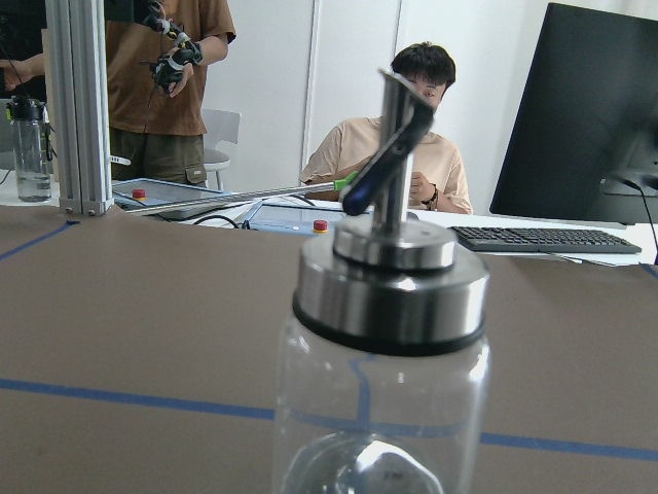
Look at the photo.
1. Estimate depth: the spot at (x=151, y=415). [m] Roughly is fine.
0.30
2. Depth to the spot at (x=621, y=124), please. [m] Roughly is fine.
0.75
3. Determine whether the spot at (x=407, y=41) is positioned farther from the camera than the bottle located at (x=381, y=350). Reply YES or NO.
YES
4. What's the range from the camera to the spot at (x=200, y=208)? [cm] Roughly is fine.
111
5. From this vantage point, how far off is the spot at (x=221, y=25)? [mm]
1668
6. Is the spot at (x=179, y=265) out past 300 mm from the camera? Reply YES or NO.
YES
